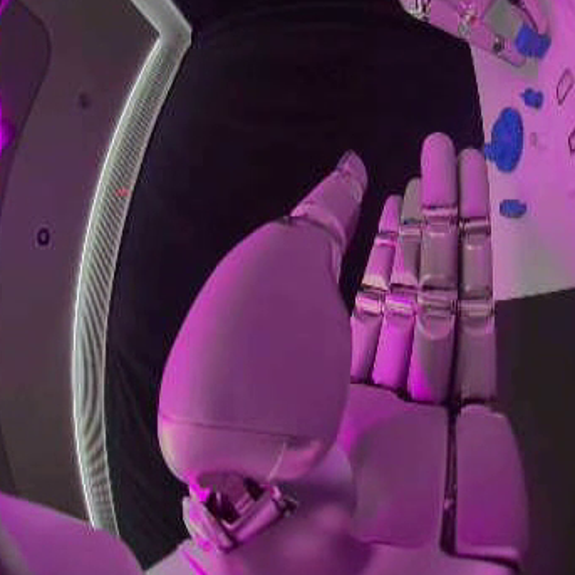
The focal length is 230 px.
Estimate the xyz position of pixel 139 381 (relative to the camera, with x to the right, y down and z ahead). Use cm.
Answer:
(-69.9, 36.4, 95.0)

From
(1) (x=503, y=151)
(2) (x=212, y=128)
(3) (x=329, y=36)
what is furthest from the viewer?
(2) (x=212, y=128)

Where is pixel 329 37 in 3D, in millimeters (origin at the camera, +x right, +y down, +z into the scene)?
(129, -754, 638)

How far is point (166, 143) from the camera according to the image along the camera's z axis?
996 millimetres

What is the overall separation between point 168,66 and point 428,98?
1472 millimetres

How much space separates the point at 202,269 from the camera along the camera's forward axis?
2.608 feet

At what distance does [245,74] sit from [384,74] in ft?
1.924

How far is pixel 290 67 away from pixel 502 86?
0.773 meters

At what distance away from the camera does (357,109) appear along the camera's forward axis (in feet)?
1.891

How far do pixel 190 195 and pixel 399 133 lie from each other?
78.8cm

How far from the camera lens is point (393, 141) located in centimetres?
52.6

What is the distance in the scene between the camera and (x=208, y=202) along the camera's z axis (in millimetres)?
806

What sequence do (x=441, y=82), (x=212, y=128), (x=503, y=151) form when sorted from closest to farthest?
(x=503, y=151)
(x=441, y=82)
(x=212, y=128)

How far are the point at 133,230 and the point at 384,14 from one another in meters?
1.401

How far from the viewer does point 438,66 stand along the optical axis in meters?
0.479

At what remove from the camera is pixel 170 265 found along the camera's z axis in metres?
0.880

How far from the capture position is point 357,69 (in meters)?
0.584

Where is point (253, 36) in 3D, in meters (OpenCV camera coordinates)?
(-0.203, -0.929, 0.807)

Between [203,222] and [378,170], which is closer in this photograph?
[378,170]

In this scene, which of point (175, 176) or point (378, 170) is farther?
point (175, 176)

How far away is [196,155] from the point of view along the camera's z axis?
2.850 ft

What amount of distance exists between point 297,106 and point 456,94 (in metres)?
0.534

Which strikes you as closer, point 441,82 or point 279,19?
point 441,82
